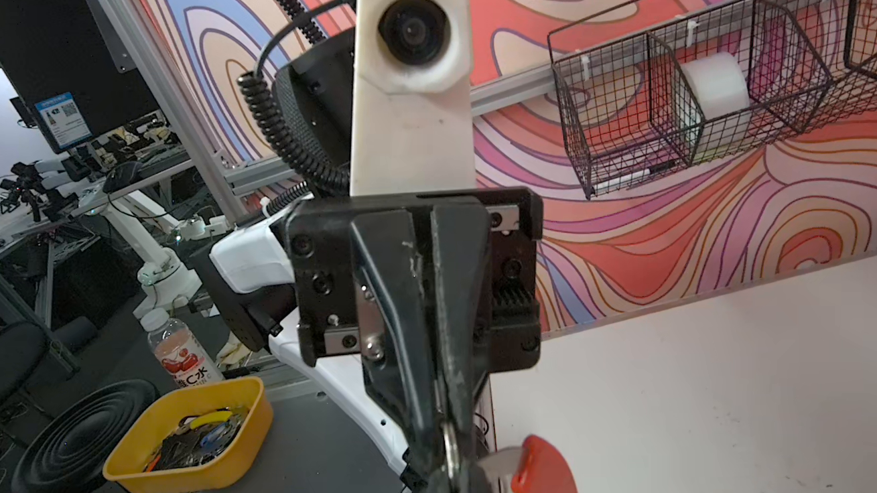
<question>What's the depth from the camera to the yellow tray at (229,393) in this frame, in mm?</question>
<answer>Around 775 mm</answer>
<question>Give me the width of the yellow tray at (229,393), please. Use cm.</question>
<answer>Around 25.7 cm</answer>
